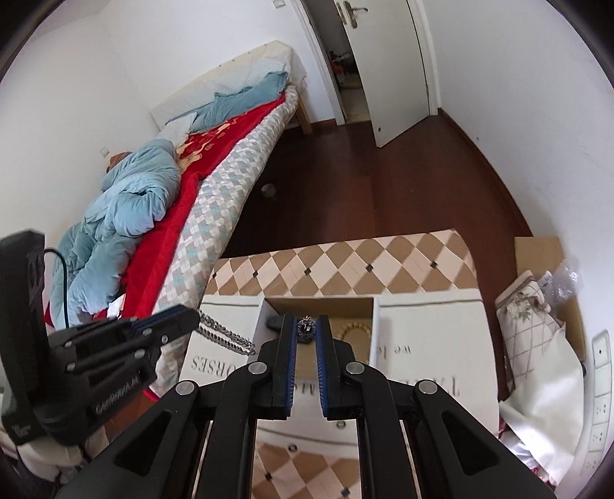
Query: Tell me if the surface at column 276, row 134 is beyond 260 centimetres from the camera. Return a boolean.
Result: False
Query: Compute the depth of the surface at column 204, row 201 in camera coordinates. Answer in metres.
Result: 0.749 metres
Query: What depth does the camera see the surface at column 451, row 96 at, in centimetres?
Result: 119.5 centimetres
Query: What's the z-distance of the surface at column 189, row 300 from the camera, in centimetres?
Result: 55.9 centimetres
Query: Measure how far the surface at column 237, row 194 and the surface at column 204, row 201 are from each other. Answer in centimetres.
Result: 12.3 centimetres
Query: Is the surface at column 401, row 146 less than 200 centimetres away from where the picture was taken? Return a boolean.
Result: True
